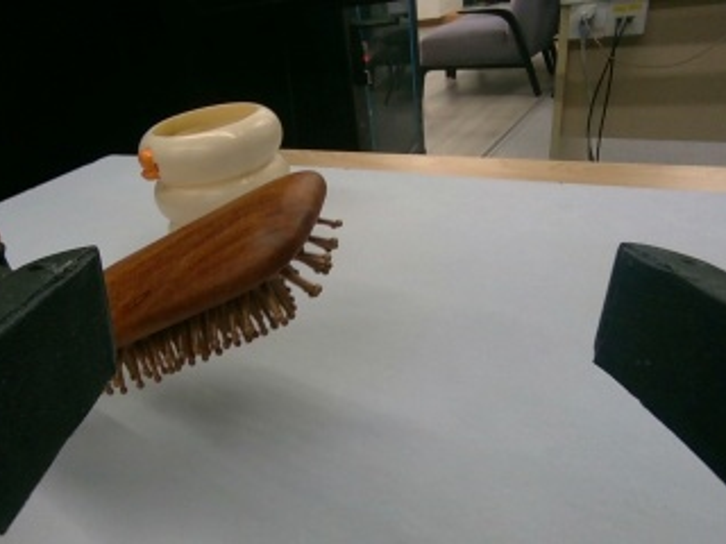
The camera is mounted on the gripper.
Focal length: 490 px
Operator: Work out how far the point at (284, 130) is from the camera's viewpoint. Report lengths in cm. Leave out the unit.
Robot: 164.2
Operator: The raised brush located at (214, 261): less than 12 cm from camera?
Robot: No.
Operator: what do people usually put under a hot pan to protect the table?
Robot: A trivet or heat mat
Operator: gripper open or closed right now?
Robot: The gripper is open, with its jaws spread wide apart.
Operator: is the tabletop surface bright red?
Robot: No, the tabletop is a pale whitish color.
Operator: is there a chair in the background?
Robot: Yes, there's a chair with a grey seat in the background.
Operator: Report the depth value at the point at (708, 497). Report lengths in cm. Leave out the unit.
Robot: 17.8
Operator: Estimate the camera's range to the cream cup located at (209, 159). Report lengths in cm. Leave out the unit.
Robot: 31.2
